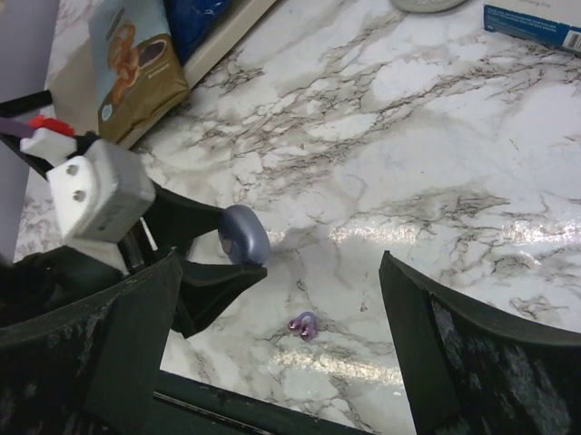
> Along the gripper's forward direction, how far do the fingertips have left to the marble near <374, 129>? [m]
0.217 m or so.
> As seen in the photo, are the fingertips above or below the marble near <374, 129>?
The fingertips appear below the marble near <374, 129> in the photo.
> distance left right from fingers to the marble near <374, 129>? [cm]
Should be 8.9 cm right.
